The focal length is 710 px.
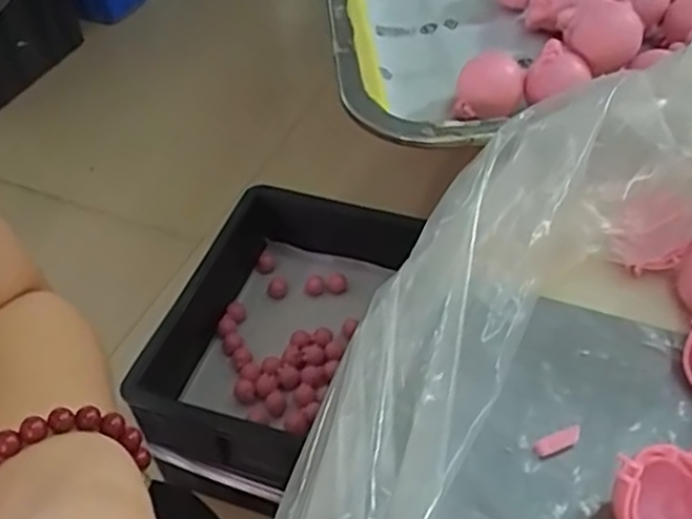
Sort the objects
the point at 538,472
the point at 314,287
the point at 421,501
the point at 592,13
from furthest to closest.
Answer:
the point at 314,287 > the point at 592,13 > the point at 538,472 > the point at 421,501

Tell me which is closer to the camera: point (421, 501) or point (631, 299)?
point (421, 501)

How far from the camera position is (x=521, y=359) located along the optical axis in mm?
238

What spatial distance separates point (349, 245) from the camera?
1092 millimetres

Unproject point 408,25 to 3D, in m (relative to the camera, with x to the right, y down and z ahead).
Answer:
(0.035, -0.129, 0.390)

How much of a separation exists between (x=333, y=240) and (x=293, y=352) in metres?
0.194

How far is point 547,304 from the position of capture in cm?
25.8

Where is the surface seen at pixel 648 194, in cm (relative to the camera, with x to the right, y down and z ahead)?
(10.8, -2.3, 25.2)

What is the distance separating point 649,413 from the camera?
23.0 cm

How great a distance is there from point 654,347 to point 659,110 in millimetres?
83

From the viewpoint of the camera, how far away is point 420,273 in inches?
9.44

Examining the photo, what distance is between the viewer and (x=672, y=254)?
250 mm

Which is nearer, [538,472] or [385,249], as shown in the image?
[538,472]

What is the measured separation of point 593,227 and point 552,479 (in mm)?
91

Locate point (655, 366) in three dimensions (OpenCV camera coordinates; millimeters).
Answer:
(105, 36, 239)

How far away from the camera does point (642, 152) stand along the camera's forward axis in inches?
9.85

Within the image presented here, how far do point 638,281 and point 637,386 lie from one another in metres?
0.045

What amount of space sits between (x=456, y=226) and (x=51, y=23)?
1.668m

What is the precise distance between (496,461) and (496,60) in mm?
187

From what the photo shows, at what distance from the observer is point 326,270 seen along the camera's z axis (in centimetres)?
111.1

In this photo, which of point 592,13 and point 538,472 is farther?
point 592,13

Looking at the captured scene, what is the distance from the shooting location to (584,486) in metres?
0.209

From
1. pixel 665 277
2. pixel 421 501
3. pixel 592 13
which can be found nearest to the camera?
pixel 421 501
